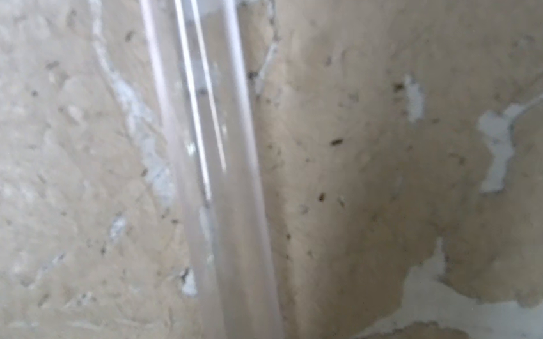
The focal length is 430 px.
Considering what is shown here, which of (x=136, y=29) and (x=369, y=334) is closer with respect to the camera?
(x=136, y=29)

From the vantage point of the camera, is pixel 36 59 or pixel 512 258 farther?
pixel 512 258

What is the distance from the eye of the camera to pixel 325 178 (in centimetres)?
8.4

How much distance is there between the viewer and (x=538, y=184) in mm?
91

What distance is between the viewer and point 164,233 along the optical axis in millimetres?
81

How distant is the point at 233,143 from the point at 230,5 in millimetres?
22

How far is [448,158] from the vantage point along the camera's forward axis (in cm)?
8.7

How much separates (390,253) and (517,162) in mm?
30

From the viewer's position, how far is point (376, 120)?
83mm

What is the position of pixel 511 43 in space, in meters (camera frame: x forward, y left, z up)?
(0.083, -0.043, 0.021)

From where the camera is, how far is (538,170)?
90mm

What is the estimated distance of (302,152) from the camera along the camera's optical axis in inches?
3.22

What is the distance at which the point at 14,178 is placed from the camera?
0.244ft

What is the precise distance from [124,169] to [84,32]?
0.023m

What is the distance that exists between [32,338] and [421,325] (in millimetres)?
82

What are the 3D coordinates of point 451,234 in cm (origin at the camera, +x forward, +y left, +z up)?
(9.1, -3.7, -1.3)

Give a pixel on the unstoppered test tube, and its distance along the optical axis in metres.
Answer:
[214,148], 0.079 metres
